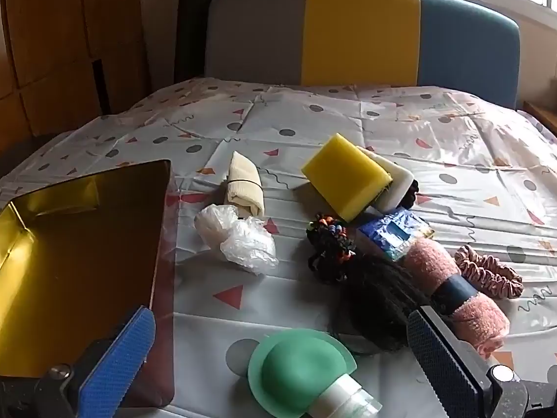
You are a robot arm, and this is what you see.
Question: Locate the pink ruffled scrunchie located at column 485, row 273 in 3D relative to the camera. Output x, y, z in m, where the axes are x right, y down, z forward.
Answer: 0.206, 0.055, 0.249

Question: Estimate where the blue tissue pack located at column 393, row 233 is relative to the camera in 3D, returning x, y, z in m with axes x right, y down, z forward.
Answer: 0.110, 0.014, 0.280

